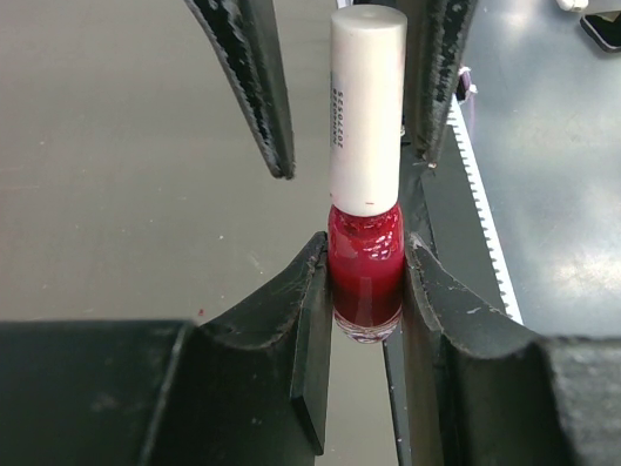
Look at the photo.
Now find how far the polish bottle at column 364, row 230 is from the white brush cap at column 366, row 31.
approx. 1.9 inches
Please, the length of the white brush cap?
approx. 1.8 inches
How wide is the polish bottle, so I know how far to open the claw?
approx. 0.6 inches
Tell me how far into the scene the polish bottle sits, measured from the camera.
approx. 4.3 inches
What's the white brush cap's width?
approx. 0.6 inches
